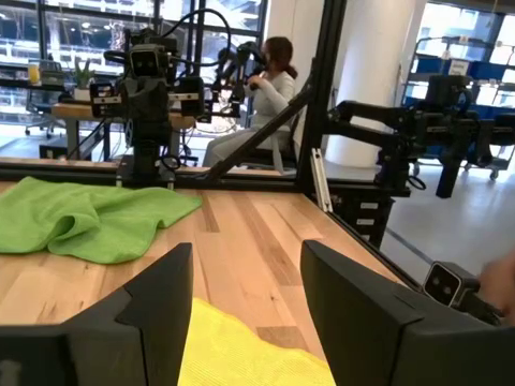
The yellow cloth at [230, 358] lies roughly 24 cm from the fingertips.
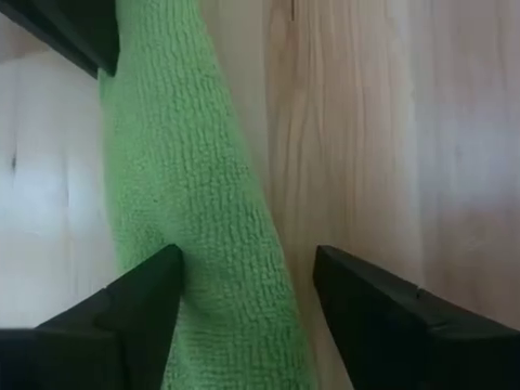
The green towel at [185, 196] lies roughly 3 cm from the fingertips.
